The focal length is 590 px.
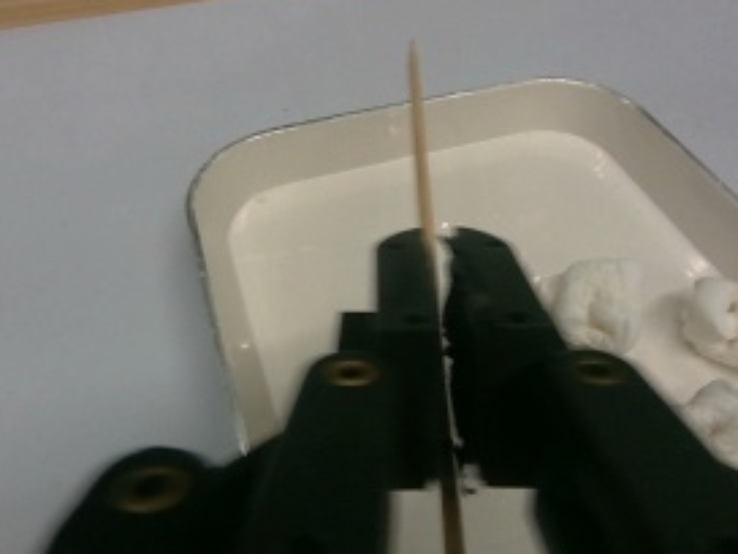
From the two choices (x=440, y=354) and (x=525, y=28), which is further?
(x=525, y=28)

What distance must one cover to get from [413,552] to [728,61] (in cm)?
24.6

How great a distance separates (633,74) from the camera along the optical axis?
242mm

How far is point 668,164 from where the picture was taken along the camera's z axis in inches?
7.26

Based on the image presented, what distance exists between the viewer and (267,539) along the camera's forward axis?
5.0cm

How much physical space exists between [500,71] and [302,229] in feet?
0.389

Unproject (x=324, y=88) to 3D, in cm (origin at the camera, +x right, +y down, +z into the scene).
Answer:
(-1.8, -7.5, 23.2)

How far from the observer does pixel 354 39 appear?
255mm

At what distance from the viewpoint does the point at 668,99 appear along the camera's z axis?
232 millimetres

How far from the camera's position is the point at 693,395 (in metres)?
0.147

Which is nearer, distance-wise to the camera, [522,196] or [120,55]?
[522,196]

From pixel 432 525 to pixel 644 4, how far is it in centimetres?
27.0

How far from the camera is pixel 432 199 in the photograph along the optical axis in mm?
191

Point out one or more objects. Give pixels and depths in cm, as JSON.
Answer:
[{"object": "shallow cream tray", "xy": [215, 167], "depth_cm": 17.5}]

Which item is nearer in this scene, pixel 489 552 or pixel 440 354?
pixel 440 354

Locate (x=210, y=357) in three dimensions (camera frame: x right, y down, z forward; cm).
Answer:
(-4.2, 2.1, 15.6)

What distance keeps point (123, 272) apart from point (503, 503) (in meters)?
0.121

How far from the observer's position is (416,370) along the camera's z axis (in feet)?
0.250
